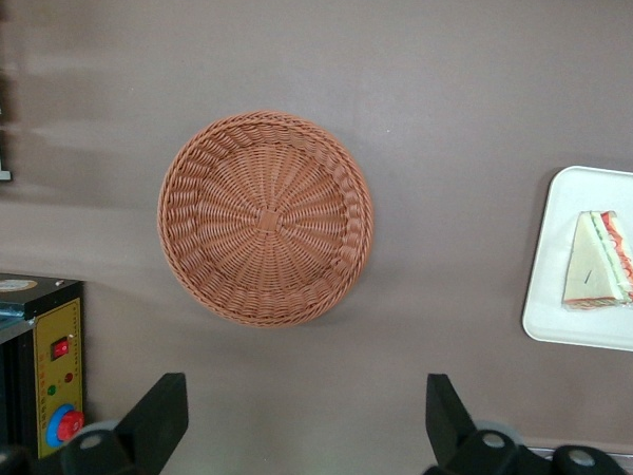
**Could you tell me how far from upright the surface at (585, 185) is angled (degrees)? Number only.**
89

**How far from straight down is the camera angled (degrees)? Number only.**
10

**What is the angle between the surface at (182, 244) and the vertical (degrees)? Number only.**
32

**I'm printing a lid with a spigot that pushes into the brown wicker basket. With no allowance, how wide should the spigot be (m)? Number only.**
0.275

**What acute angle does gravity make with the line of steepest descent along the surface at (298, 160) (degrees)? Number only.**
89

